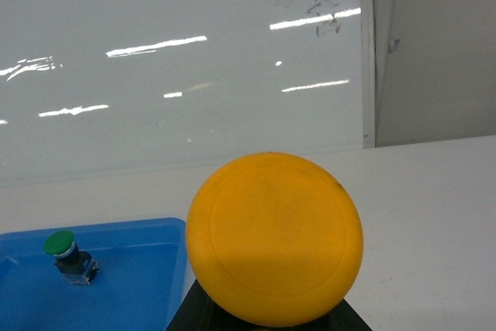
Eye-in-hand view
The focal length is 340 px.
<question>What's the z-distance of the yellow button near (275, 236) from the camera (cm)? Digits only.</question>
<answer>6.9</answer>
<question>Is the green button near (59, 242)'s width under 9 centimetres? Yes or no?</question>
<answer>yes</answer>
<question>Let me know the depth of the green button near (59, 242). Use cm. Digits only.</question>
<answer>41.7</answer>
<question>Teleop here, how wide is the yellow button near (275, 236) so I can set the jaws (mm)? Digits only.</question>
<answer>36</answer>
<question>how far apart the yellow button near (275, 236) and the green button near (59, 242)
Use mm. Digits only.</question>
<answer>412</answer>
